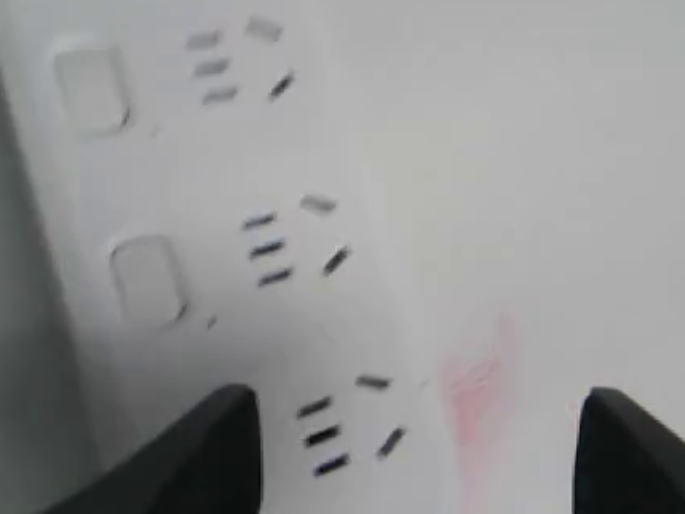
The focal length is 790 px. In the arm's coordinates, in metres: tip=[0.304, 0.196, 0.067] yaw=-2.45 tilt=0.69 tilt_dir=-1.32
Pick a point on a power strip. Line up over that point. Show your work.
Power strip: pixel (197, 192)
Spot straight below the gripper: (328, 486)
Gap right in the picture ≈ -0.033 m
Gap up in the picture ≈ 0.061 m
Picture right, in the arm's axes = (cos(yaw), sin(yaw)) = (cos(-2.45), sin(-2.45)) = (-0.770, -0.638)
Picture up, in the arm's axes = (-sin(yaw), cos(yaw)) = (0.638, -0.770)
Move = gap right × picture right + gap up × picture up = -0.033 × (-0.770, -0.638) + 0.061 × (0.638, -0.770) = (0.064, -0.026) m
Target = tip + move = (0.304, 0.196) + (0.064, -0.026) = (0.368, 0.170) m
Length of the move = √(0.064² + (-0.026)²) = 0.069 m
Lined up before the move (within 0.02 m)? 0.069 ≥ 0.02, so no
